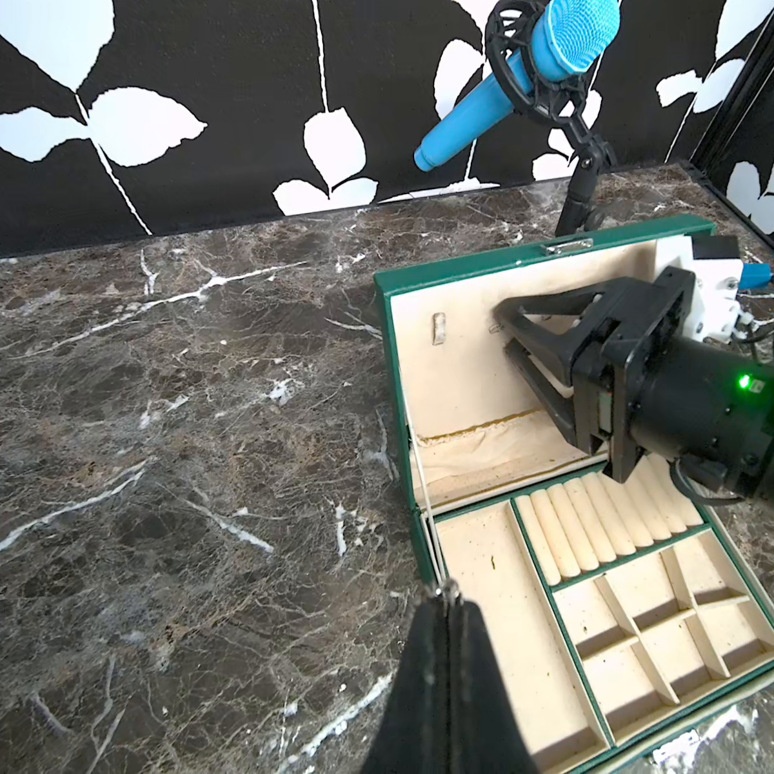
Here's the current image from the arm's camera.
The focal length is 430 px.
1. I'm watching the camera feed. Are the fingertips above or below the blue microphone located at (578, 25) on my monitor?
below
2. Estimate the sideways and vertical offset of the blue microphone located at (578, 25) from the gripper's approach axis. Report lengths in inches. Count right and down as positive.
+3.4, -6.1
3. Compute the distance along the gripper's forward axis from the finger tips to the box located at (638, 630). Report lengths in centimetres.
13.2
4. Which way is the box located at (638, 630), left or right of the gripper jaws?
right
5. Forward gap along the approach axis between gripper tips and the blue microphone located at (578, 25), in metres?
0.297
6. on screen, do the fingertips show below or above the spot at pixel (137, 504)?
below
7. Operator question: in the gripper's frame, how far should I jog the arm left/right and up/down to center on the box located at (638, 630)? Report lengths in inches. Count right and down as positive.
+5.2, +7.8
